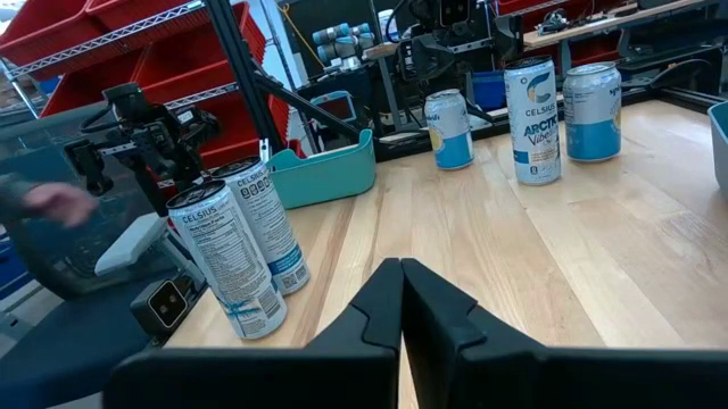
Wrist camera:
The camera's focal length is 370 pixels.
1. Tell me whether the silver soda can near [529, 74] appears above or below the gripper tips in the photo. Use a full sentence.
In the photo, the silver soda can near [529, 74] is above the gripper tips.
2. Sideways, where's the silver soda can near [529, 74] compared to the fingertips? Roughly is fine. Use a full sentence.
To be in line with the silver soda can near [529, 74], the fingertips should slide 18 cm to the right.
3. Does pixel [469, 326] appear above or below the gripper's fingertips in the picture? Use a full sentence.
In the picture, pixel [469, 326] is below the gripper's fingertips.
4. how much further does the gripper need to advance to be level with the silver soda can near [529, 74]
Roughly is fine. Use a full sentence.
The silver soda can near [529, 74] lies ahead of the gripper tips, along the gripper axis, by 36 cm.
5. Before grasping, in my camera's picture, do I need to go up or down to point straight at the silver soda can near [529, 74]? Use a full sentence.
To point right at the silver soda can near [529, 74], the image-frame shift for the gripper is up.
